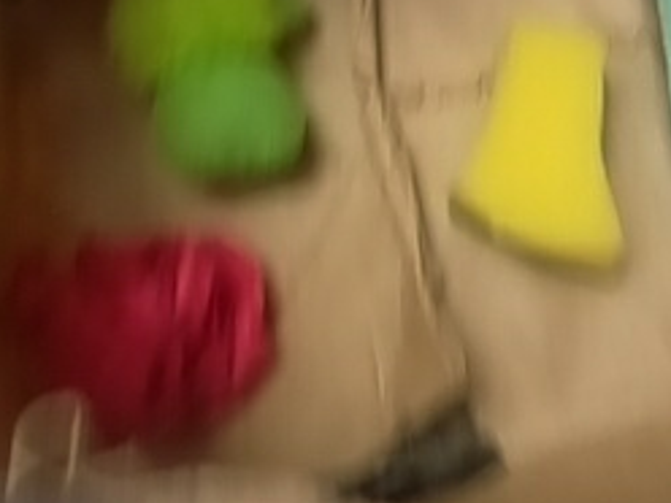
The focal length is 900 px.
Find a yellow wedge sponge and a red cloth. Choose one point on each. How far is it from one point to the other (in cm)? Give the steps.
Yellow wedge sponge: pixel (537, 187), depth ~ 22.7 cm
Red cloth: pixel (152, 328), depth ~ 21.7 cm
Offset across the image ~ 10.1 cm
Depth offset = 22.7 - 21.7 = 1.0 cm
Straight-line distance = sqrt(offset across the image**2 + depth offset**2) = sqrt(10.1**2 + 1.0**2) = 10.1 cm
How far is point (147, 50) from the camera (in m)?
0.220
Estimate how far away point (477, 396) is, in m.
0.254
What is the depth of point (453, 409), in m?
0.248
